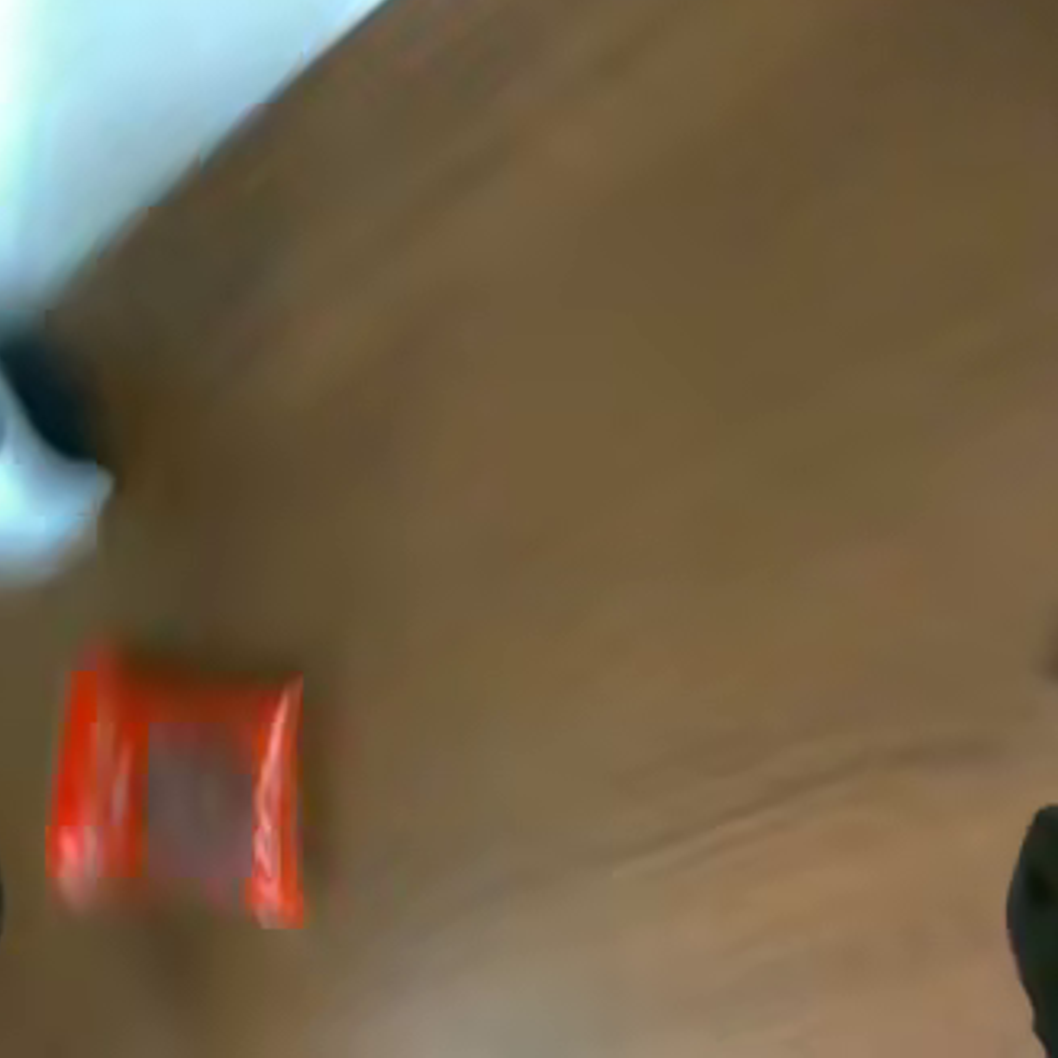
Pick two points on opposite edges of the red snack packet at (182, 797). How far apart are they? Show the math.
Actual size ≈ 10.8 cm
Opposite edges: (173, 888), (195, 686)
Size in pixels = √((195 − 173)² + (888 − 686)²) = 203 px
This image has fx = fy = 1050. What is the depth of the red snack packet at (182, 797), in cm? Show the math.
Distance = focal length × actual size ÷ size in pixels = 1050 × 10.8 ÷ 203 = 55.9 cm
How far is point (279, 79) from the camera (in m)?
0.534
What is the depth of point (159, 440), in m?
0.572
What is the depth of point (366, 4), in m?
0.515
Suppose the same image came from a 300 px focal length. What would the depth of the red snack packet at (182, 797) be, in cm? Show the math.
Distance = focal length × actual size ÷ size in pixels = 300 × 10.8 ÷ 203 = 16.0 cm
